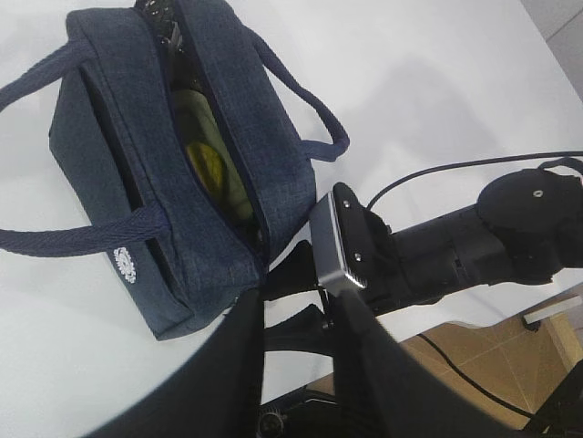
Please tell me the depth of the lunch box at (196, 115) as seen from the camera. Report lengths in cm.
38.9 cm
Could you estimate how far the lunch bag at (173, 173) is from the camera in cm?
26.7 cm
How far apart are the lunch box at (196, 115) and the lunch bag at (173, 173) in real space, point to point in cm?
13.6 cm
